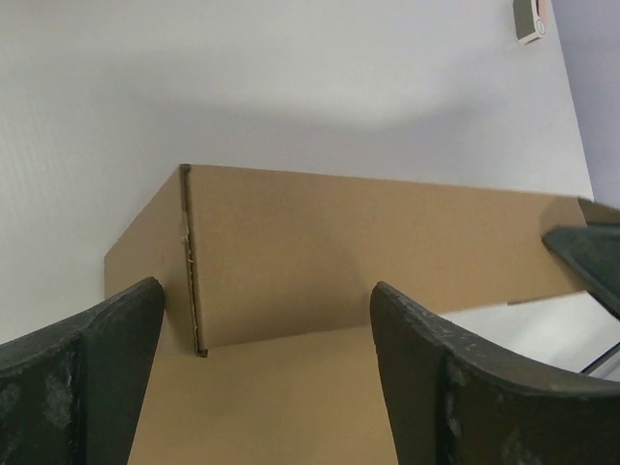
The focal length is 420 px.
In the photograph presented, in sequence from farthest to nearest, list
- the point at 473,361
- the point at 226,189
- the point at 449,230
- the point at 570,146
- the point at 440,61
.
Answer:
the point at 570,146 → the point at 440,61 → the point at 449,230 → the point at 226,189 → the point at 473,361

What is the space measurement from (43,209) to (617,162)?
0.76 meters

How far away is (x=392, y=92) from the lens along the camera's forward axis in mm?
441

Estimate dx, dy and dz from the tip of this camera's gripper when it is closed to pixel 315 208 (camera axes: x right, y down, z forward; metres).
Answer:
(0.018, -0.027, 0.001)

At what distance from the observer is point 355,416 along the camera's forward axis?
0.36 meters

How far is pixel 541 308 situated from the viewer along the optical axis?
55.2cm

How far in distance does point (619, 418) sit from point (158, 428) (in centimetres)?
28.5

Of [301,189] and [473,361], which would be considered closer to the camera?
[473,361]

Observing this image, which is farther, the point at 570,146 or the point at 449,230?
the point at 570,146

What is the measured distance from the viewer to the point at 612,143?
25.88 inches

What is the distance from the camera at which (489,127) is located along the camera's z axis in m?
0.53

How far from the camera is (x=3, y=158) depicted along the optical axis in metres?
0.25

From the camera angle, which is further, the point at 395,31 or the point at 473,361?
the point at 395,31

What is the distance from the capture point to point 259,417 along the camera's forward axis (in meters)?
0.31

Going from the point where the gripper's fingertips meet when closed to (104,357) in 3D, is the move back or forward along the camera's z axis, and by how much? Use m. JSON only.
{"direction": "back", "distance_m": 0.052}

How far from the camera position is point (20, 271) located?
253 millimetres

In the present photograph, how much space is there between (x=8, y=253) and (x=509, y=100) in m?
0.57

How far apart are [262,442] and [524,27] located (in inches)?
23.44

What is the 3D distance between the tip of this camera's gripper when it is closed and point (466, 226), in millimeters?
101

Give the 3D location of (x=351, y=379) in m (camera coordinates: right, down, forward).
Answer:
(0.035, 0.127, 0.362)

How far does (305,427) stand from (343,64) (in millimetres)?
330

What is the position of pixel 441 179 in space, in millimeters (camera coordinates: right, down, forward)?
(143, -58, 470)

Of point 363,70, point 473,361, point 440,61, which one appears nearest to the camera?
point 473,361

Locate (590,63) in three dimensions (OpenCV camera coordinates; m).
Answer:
(0.424, -0.256, 0.658)

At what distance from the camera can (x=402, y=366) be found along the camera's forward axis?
110 millimetres

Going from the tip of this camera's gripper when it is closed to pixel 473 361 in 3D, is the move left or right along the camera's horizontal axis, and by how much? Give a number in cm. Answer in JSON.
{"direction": "right", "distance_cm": 4.6}
